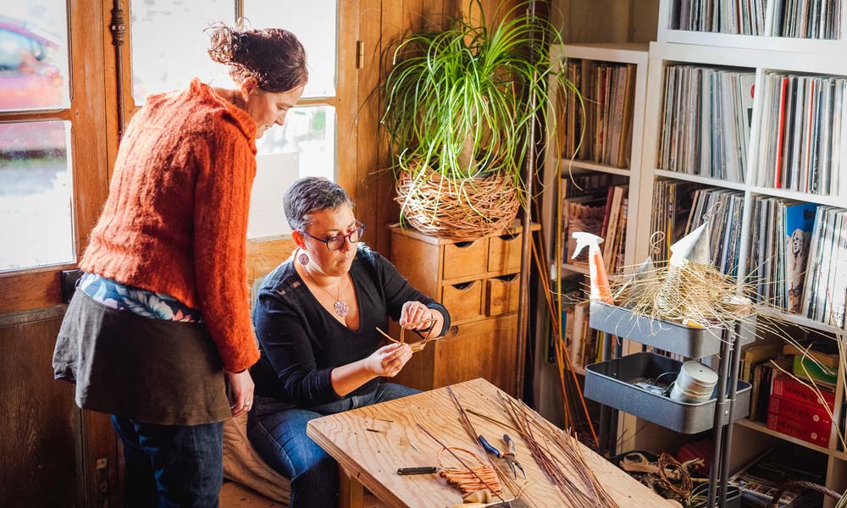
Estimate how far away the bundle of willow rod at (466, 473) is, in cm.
188.0
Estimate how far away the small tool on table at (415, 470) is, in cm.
191.8
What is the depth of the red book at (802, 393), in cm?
282.8
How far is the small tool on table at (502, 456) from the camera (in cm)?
201.4
